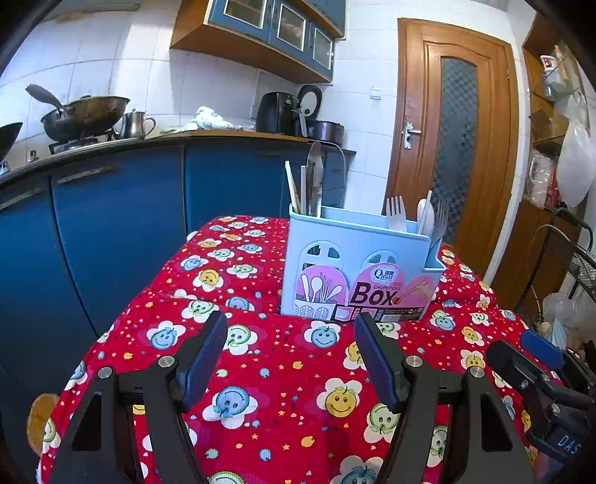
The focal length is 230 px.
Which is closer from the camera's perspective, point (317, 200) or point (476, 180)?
point (317, 200)

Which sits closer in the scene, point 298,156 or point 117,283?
point 117,283

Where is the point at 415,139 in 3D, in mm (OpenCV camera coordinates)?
(772, -731, 1167)

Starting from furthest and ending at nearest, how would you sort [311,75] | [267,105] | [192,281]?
[311,75] > [267,105] > [192,281]

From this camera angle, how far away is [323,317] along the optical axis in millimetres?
245

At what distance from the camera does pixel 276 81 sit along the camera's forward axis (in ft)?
4.171

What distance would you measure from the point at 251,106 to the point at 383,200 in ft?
3.525

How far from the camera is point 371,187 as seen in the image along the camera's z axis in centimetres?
148.4

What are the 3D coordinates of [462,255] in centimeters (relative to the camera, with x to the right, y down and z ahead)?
(114.3, 0.2, 124.2)

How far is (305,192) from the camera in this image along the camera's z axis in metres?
0.232

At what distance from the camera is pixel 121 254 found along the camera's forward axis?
48.1cm

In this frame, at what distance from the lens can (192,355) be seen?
0.249ft

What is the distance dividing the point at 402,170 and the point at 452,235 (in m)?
0.541

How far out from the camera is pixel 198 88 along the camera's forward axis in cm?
89.3

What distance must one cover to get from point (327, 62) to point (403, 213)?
63.37 inches

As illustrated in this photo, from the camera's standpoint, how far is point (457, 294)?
11.94 inches

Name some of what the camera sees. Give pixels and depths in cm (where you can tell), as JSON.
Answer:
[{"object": "wok", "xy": [84, 117]}, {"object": "red tablecloth", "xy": [283, 376], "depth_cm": 17.5}, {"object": "pale blue utensil box", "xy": [358, 268], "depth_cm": 21.7}, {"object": "wooden door", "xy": [456, 142], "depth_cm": 102.7}, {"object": "metal utensil", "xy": [314, 175], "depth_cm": 23.1}]

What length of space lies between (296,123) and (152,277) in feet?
3.400
